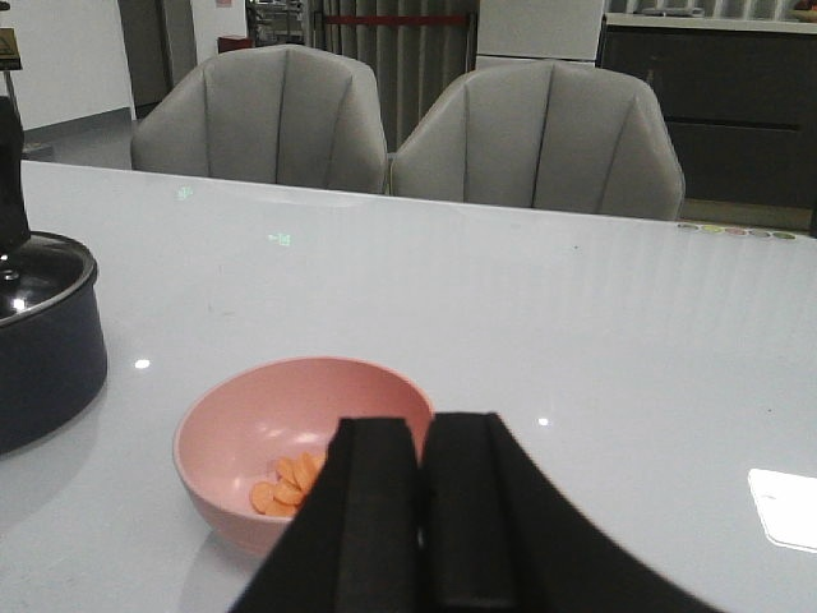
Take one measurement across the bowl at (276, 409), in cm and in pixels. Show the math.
True span ≈ 13.2 cm
Edge pixels: (191, 501), (393, 371)
Span in the image = √((393 - 191)² + (501 - 371)²) = 240 px
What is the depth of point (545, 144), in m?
1.127
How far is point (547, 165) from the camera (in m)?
1.129
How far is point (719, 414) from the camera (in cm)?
44.8
